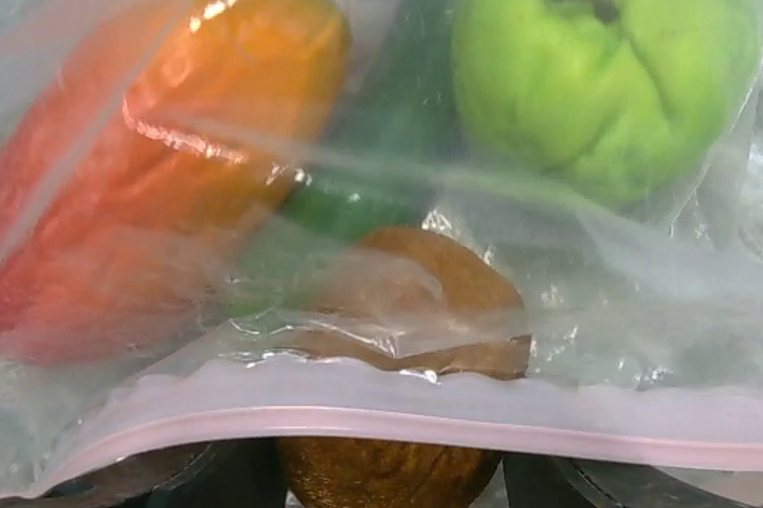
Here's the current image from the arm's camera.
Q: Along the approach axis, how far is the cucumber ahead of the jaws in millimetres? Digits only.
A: 66
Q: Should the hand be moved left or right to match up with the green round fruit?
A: right
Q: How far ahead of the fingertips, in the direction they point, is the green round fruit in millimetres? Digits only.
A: 47
